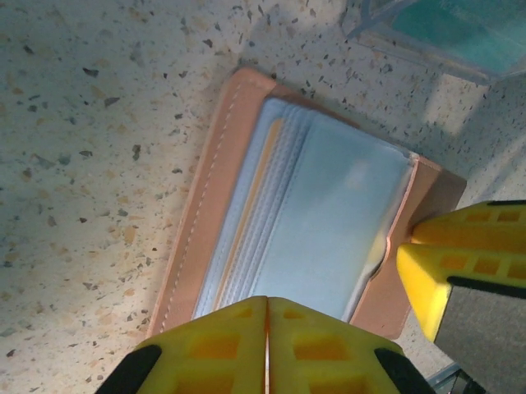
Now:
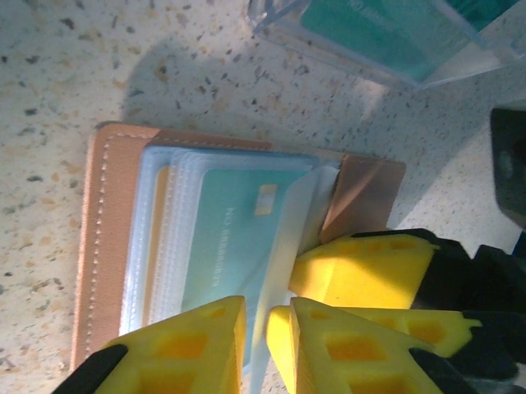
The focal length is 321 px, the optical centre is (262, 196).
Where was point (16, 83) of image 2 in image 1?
[171, 94]
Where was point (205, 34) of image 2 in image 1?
[307, 42]
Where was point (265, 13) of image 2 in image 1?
[359, 19]
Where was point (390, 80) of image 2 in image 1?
[469, 73]
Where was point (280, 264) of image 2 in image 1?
[362, 251]
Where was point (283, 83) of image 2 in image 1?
[370, 82]
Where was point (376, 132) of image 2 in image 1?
[452, 125]
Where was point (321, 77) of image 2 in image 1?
[403, 74]
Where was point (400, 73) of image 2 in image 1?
[479, 65]
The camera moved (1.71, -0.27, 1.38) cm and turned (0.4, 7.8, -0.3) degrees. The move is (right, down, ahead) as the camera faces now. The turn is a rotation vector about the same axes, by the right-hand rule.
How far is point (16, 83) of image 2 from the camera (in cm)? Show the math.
Same point in image 1: (171, 94)
Lens distortion: small
Without the rotation = (171, 94) rotated by (-0.4, -7.8, 0.3) degrees = (122, 91)
Disparity in x = 122 − 16 = 106 px
Pixels from centre = 122 − 262 = -140 px
Depth = (focal length × move right − pixels from centre × move ahead) / disparity = (321 × 1.71 − (-140) × 1.38) / 106 = (548.91 − (-193.2)) / 106 = 742.11 / 106 = 7.0 cm
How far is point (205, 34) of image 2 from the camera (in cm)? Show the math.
Same point in image 1: (307, 42)
Lens distortion: small
Without the rotation = (307, 42) rotated by (-0.4, -7.8, 0.3) degrees = (264, 46)
Disparity in x = 264 − 205 = 59 px
Pixels from centre = 264 − 262 = 2 px
Depth = (focal length × move right − pixels from centre × move ahead) / disparity = (321 × 1.71 − 2 × 1.38) / 59 = (548.91 − 2.76) / 59 = 546.15 / 59 = 9.3 cm
